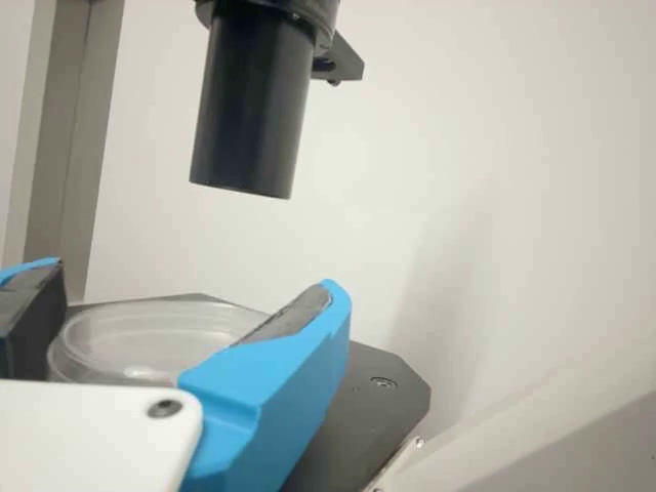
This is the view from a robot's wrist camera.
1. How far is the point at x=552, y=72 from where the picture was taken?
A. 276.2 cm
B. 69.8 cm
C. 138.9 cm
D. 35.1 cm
D. 35.1 cm
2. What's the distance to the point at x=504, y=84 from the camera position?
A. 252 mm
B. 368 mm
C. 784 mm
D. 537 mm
B. 368 mm
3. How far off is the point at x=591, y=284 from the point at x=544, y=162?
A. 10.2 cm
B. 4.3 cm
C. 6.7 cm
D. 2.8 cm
A. 10.2 cm
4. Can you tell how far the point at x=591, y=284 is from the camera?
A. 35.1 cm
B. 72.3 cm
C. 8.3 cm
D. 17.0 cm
A. 35.1 cm
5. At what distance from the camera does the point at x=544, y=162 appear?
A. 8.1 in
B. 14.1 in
B. 14.1 in
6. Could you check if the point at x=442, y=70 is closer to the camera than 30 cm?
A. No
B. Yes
A. No
